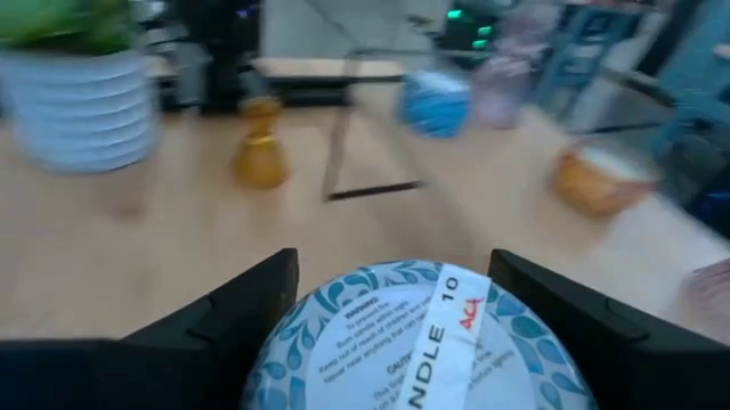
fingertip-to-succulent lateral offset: 11.2in to the left.
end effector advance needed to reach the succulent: 10.4in.
